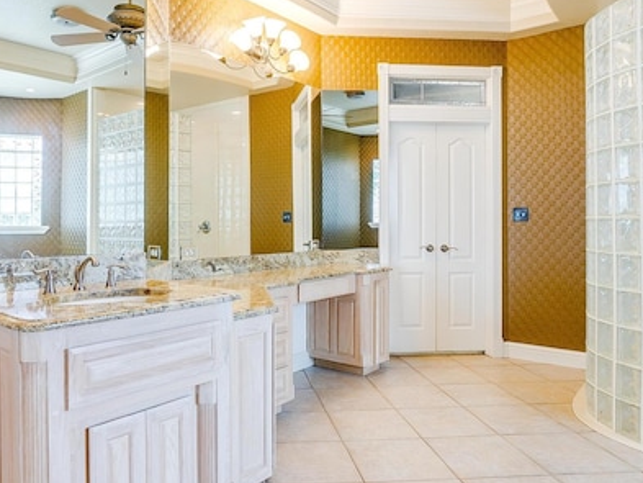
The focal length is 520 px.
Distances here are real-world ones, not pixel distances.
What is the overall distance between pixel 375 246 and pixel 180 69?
89.7 inches

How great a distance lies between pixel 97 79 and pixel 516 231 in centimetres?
361

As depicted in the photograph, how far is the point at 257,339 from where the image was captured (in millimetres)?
2114

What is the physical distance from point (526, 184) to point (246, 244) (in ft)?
8.20

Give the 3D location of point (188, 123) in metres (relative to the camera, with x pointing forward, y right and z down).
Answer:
(3.06, -0.81, -0.72)

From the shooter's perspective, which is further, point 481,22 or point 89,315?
point 481,22

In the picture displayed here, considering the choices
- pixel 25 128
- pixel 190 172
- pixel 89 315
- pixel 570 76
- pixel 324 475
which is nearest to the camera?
pixel 89 315

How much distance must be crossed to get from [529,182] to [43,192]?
3.82 meters

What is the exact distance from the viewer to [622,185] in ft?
9.62

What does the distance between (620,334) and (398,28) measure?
275 cm

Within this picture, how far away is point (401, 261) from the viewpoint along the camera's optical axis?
15.1ft

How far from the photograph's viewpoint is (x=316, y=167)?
411cm

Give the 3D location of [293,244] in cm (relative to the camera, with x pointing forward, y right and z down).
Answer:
(393, -22, 2)

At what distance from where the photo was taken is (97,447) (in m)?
1.49

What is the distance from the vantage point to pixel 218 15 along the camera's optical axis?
10.7 ft

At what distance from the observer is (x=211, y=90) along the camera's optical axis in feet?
10.6

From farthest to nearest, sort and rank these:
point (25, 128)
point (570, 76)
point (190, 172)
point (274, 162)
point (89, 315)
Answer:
point (570, 76) → point (274, 162) → point (190, 172) → point (25, 128) → point (89, 315)

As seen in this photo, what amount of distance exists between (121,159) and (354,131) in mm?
2384

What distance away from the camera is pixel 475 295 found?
4727 mm

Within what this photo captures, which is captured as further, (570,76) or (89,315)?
(570,76)

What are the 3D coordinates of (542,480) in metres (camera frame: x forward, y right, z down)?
(2.54, 0.99, 1.09)

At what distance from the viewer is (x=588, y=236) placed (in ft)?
10.8
